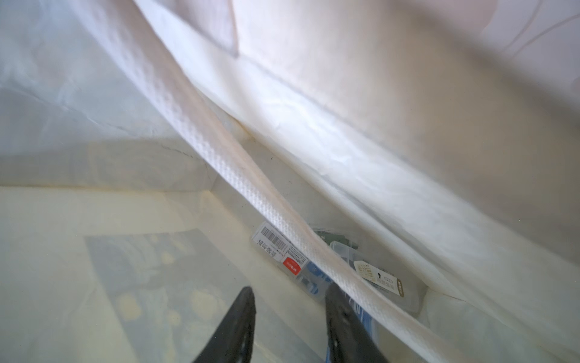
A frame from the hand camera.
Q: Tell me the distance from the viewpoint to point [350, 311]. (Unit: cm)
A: 7.4 centimetres
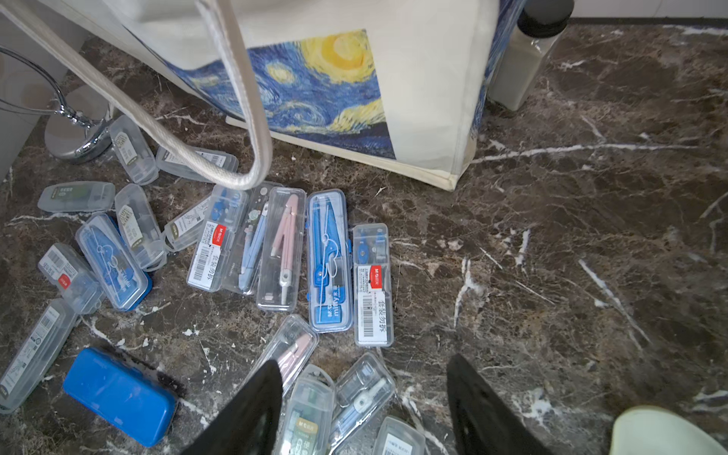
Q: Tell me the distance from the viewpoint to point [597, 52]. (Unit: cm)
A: 32.2 centimetres
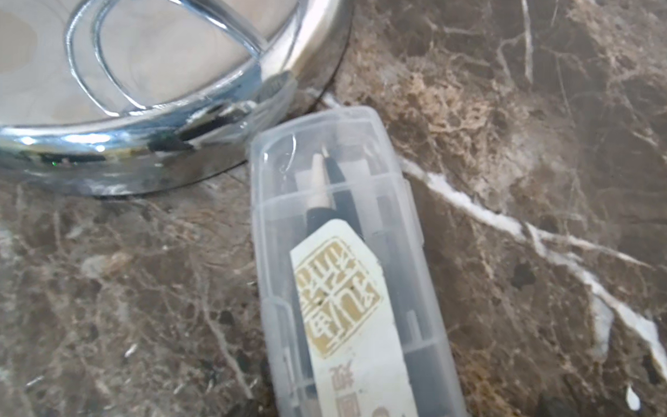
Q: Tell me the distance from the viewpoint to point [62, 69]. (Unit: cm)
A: 11.2 centimetres
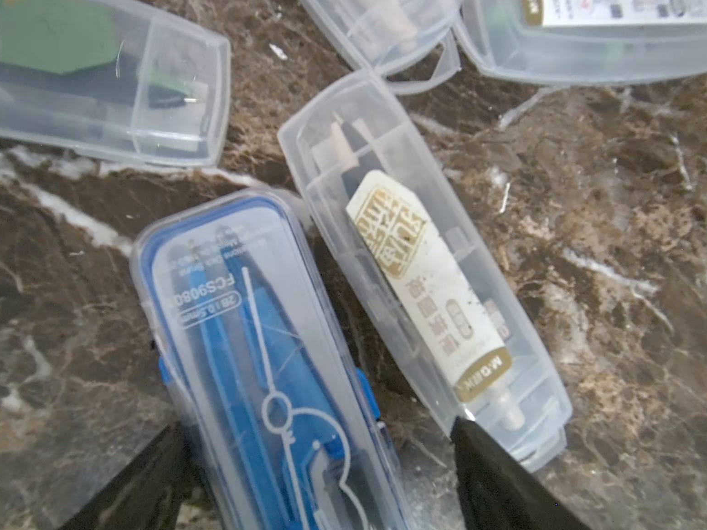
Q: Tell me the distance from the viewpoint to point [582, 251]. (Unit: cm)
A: 13.8 centimetres
